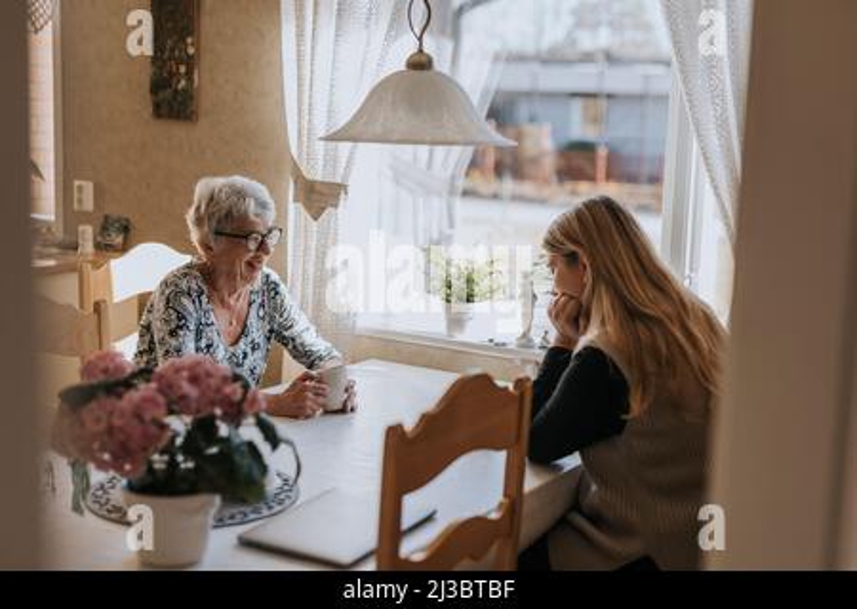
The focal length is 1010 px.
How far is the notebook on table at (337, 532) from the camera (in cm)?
154.9
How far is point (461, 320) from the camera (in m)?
2.969
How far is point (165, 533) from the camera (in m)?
1.401
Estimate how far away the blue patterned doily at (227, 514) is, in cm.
164.2
